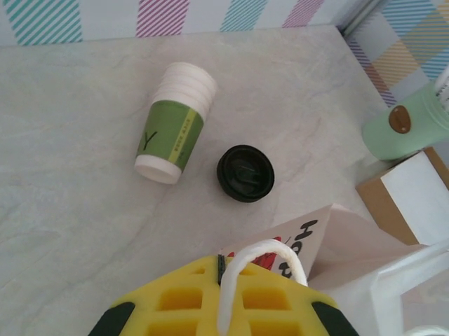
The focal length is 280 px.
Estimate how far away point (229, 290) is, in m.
0.066
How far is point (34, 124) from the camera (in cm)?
36.9
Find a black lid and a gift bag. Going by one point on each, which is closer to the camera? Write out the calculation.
Black lid: at (245, 173), depth: about 43.5 cm
Gift bag: at (363, 267), depth: about 13.4 cm
Comparison: 13.4 < 43.5
Closer: gift bag
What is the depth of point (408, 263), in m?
0.128
